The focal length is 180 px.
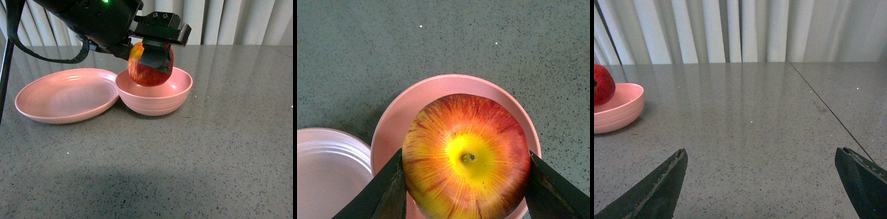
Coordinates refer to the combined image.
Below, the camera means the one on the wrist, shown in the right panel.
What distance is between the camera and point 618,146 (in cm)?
29.2

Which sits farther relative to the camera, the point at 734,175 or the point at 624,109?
the point at 624,109

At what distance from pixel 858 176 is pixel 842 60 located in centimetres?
79.5

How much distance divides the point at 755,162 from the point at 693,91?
11.52 inches

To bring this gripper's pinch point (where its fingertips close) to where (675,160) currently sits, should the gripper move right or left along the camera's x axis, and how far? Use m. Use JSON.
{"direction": "left", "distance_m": 0.039}

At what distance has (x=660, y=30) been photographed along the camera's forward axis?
0.664 m

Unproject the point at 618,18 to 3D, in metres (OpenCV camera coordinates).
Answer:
(-0.444, -0.340, 0.657)

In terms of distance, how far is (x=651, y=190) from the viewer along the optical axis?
68 mm

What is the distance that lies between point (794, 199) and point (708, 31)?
0.640 m

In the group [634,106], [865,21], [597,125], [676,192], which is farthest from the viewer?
[865,21]

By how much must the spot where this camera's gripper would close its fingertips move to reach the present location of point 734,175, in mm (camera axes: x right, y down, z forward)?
(-16, 63, 141)

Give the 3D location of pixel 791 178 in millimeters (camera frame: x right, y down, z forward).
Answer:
(67, 88, 237)

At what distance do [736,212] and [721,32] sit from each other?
639 mm

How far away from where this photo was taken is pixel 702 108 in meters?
0.403

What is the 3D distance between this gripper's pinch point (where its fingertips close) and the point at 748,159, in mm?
174

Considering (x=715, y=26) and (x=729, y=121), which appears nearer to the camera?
(x=729, y=121)

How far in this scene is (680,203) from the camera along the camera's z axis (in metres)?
0.208

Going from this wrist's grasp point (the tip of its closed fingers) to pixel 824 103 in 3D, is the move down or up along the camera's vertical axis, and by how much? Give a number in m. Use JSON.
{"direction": "up", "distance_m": 0.042}

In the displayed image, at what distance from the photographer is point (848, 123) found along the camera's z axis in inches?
13.79

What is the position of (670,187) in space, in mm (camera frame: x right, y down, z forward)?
(-31, 34, 80)

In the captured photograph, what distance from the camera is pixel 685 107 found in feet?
1.340

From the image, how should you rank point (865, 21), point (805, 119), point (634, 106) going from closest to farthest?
1. point (634, 106)
2. point (805, 119)
3. point (865, 21)

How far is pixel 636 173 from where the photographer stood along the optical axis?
246 mm

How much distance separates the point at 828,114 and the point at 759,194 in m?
0.247

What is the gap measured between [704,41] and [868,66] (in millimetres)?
631

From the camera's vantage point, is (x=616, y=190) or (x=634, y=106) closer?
(x=616, y=190)

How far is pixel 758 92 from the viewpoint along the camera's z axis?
475 mm
